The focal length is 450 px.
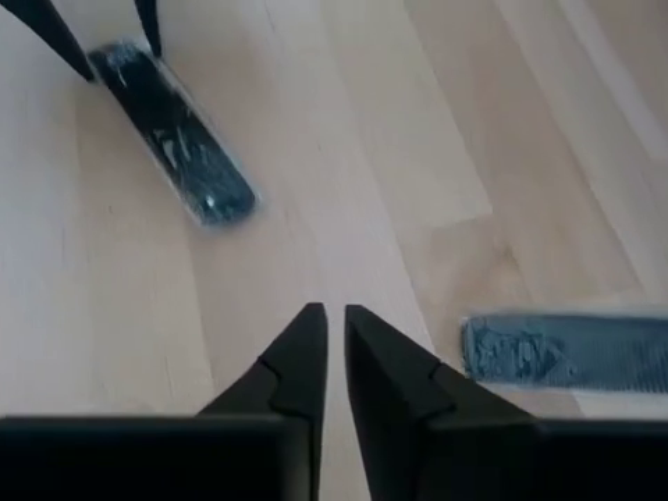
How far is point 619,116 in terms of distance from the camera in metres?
0.23

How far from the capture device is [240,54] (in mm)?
239

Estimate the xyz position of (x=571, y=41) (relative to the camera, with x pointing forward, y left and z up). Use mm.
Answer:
(248, -125, 111)

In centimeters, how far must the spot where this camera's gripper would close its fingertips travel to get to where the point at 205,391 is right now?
9.9

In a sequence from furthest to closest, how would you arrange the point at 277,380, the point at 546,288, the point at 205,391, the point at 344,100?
the point at 344,100
the point at 546,288
the point at 205,391
the point at 277,380

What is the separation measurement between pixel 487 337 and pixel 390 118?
0.11 m

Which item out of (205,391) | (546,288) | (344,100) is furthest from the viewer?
(344,100)

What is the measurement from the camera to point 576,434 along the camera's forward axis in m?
0.04

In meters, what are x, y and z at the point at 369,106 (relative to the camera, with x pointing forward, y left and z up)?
(0.231, -0.017, 0.073)

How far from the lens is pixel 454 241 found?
0.21 metres

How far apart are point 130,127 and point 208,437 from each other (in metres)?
0.23

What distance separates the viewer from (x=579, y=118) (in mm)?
232

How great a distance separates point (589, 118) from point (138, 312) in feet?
0.77

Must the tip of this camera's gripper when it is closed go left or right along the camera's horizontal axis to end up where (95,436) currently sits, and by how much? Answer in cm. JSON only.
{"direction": "left", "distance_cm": 1.9}

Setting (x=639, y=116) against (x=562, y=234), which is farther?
(x=639, y=116)

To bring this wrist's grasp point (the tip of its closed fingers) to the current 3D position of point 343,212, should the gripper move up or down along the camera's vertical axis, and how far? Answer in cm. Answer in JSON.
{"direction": "up", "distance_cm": 3.6}

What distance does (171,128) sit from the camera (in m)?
0.22

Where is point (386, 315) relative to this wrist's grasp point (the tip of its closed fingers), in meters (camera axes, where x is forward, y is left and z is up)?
(0.086, -0.021, -0.010)

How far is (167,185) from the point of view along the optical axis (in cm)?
21.2

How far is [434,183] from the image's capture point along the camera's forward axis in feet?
0.71

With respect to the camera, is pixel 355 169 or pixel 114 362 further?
pixel 355 169

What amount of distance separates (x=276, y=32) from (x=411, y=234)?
0.14 meters

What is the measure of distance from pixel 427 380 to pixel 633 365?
0.16 m

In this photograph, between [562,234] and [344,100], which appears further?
[344,100]

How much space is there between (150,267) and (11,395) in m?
0.08

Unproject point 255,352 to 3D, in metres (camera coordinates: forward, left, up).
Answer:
(0.188, 0.033, -0.043)

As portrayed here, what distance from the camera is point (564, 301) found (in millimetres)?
201
